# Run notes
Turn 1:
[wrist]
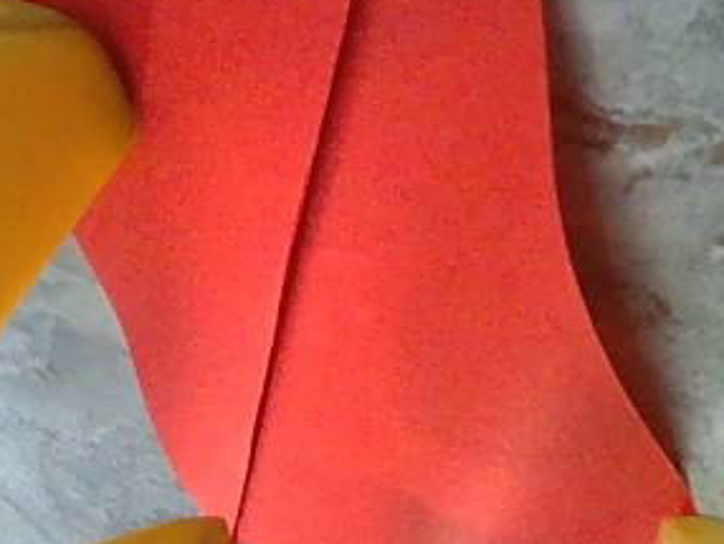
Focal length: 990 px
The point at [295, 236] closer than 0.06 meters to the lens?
no
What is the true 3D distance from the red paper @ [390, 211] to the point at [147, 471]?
~0.106 meters
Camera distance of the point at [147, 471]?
~0.185 meters
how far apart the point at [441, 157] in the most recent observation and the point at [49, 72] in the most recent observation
~0.049 meters
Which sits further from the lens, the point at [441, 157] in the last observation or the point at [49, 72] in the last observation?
the point at [49, 72] in the last observation
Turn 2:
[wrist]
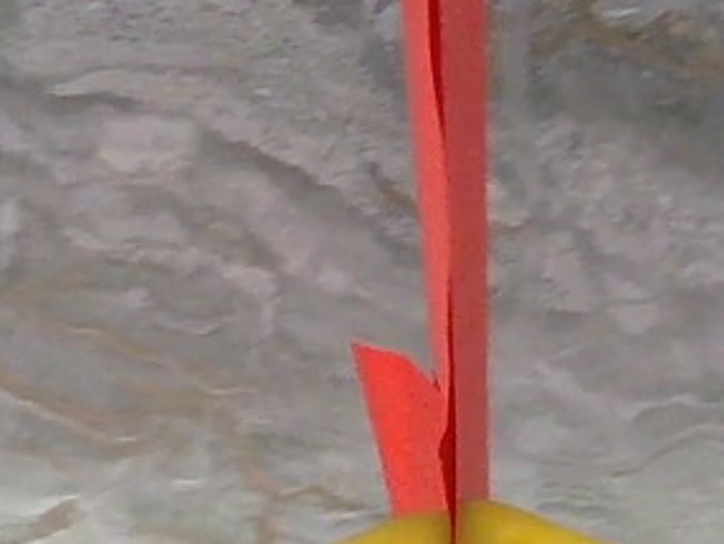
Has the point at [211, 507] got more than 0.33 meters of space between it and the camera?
no
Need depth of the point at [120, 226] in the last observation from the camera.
~0.243 meters
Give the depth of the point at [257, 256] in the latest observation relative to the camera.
~0.242 meters
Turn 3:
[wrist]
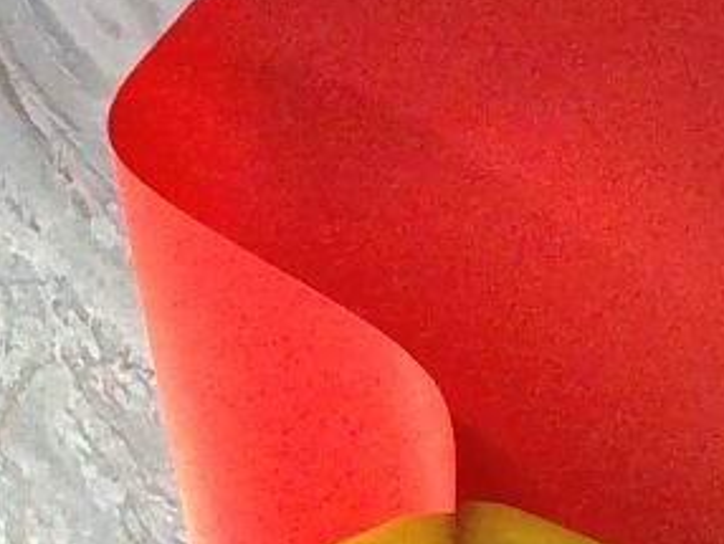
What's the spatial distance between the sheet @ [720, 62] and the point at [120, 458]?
~0.105 meters
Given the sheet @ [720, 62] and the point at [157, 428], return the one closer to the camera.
the sheet @ [720, 62]
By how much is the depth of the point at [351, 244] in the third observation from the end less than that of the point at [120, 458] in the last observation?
0.050 meters
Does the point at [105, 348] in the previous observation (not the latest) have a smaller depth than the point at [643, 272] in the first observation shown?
no
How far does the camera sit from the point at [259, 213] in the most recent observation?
~0.122 meters
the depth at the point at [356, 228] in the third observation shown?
~0.115 meters
